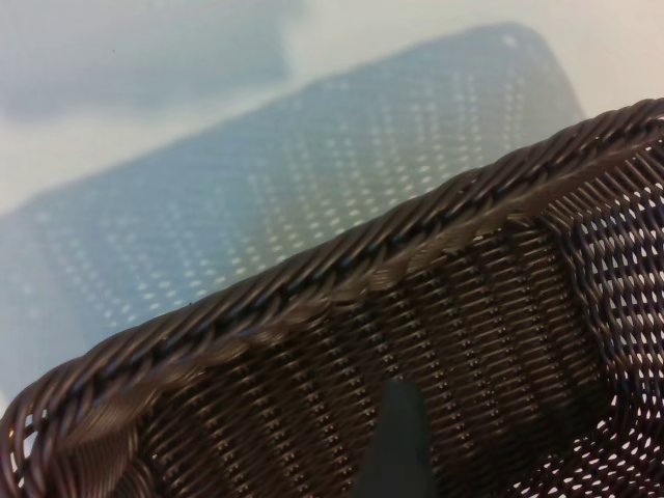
From where the picture was taken, the point at <505, 429> is about 333 millimeters away.
The estimated depth of the point at <439, 257> from the camera is 322 millimeters.
From where the picture was taken, the point at <370, 319> is about 314 millimeters away.
Along the camera's viewing axis, the point at <596, 415> is 345 millimeters out.
The point at <330, 56> sits 316 millimeters from the camera.
The distance between the lens and the point at <528, 223> is 339 millimeters.
The distance from the camera to the point at <291, 337> is 304 millimeters.
